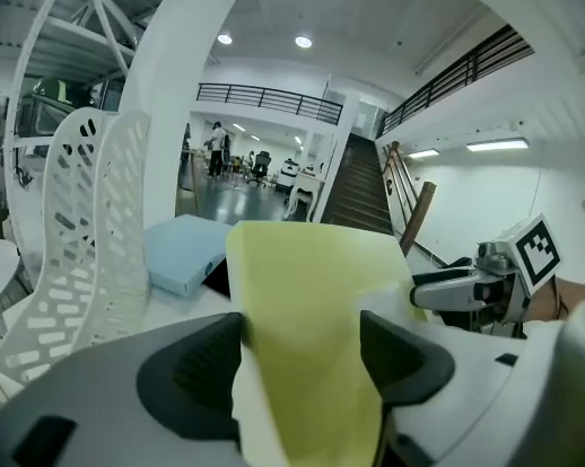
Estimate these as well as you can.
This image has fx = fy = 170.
Please compare the surface at x=229, y=221 and the surface at x=416, y=166 and say which is nearer to the camera. The surface at x=229, y=221
How far back from the lens is the surface at x=288, y=174? No need to be exact. 5.3 m
Depth reading at the surface at x=410, y=85? No need to be exact. 4.1 m
how far away is the surface at x=433, y=157 from the camera in this shot
No need to be exact. 3.8 m
How much distance separates the camera from the surface at x=408, y=142? No need to be exact. 3.7 m
